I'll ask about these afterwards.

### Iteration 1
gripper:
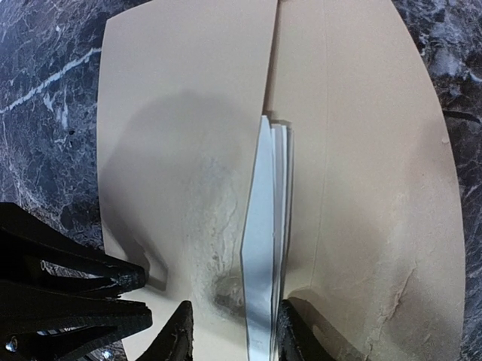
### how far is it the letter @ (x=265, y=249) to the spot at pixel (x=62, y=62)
About 0.167 meters

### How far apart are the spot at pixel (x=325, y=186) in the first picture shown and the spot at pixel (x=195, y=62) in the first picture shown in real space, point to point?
About 0.069 meters


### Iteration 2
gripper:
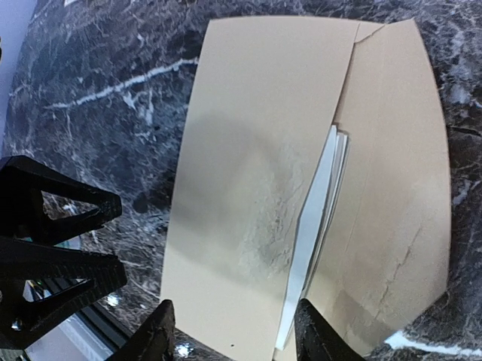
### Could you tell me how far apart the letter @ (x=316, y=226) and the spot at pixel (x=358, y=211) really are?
About 0.022 meters

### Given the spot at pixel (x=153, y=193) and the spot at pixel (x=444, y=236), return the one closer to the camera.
The spot at pixel (x=444, y=236)


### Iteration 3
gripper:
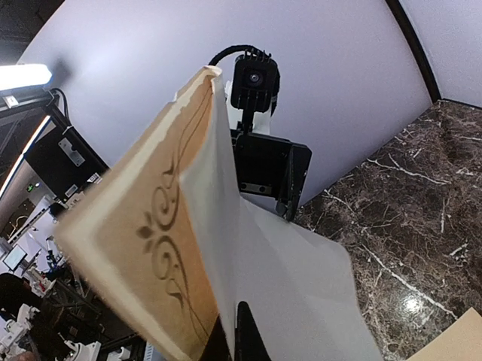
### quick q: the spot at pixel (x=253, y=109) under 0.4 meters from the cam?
Yes

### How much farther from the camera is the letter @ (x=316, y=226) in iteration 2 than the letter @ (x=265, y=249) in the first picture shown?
0.031 meters


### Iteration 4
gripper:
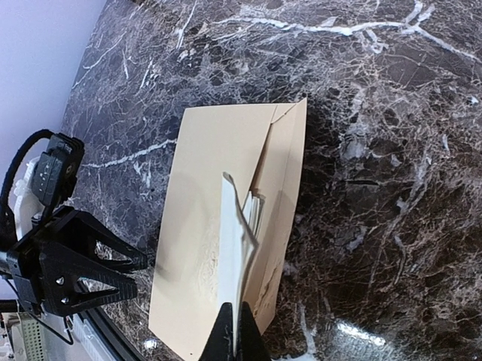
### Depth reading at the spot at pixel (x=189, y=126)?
About 0.220 meters

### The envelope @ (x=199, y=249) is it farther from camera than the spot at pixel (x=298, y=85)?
Yes

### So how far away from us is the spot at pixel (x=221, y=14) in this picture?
About 0.221 meters


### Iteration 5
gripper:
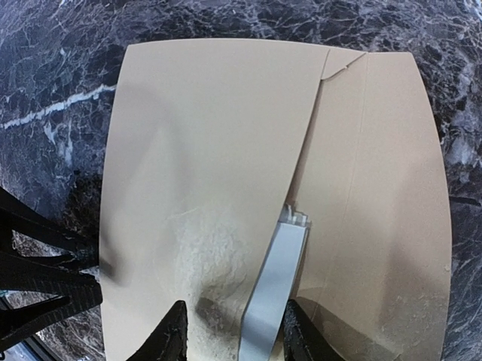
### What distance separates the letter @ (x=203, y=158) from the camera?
About 0.097 meters

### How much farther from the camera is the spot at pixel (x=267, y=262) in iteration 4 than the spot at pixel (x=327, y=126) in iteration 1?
0.075 meters


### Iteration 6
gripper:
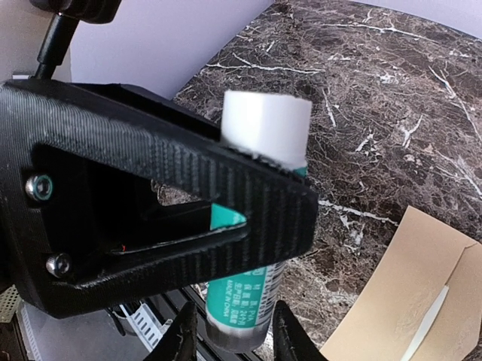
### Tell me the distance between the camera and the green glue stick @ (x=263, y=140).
About 0.056 meters

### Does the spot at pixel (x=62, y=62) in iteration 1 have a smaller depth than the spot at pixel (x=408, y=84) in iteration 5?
No

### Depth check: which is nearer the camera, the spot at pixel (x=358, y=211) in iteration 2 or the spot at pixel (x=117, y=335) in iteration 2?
The spot at pixel (x=358, y=211) in iteration 2

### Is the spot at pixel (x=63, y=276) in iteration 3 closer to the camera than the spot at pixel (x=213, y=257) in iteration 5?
No

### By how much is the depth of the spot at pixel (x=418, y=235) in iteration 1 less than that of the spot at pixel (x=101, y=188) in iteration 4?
0.250 meters

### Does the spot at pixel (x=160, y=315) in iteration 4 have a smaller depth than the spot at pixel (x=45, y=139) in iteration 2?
Yes

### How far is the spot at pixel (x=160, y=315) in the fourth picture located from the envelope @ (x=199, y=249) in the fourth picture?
About 0.089 meters

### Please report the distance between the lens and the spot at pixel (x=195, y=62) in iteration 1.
About 0.095 meters

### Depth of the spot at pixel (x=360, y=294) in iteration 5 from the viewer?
About 0.080 meters

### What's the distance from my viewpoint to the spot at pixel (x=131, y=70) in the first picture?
About 0.108 meters

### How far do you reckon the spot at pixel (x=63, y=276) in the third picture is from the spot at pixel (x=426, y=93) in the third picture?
About 4.010 meters

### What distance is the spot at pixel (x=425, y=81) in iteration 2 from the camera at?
About 0.097 meters

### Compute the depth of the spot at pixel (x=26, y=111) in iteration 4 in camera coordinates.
About 0.498 meters

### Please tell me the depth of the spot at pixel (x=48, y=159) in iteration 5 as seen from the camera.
About 0.139 meters

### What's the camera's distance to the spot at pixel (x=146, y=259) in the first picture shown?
About 0.117 meters

